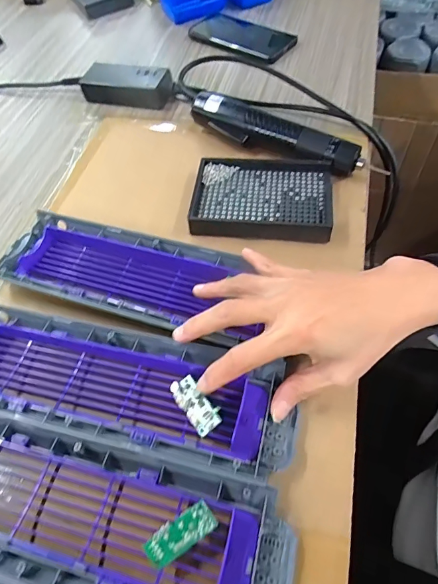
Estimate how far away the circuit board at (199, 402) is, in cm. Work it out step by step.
Edge pixels: (174, 381), (211, 432)
True span ≈ 4.5 cm
Span in the image = √((211 - 174)² + (432 - 381)²) = 63 px
Focal length ≈ 390 px
Depth = focal length × true span / span in the image = 390 × 4.5 / 63 = 27.9 cm
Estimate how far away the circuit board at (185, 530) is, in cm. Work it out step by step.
Edge pixels: (148, 559), (211, 510)
True span ≈ 4.8 cm
Span in the image = √((211 - 148)² + (559 - 510)²) = 80 px
Depth = focal length × true span / span in the image = 390 × 4.8 / 80 = 23.4 cm
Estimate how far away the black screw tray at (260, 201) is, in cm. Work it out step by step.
Edge pixels: (192, 195), (332, 204)
True span ≈ 14.1 cm
Span in the image = √((332 - 192)² + (204 - 195)²) = 140 px
Depth = focal length × true span / span in the image = 390 × 14.1 / 140 = 39.3 cm
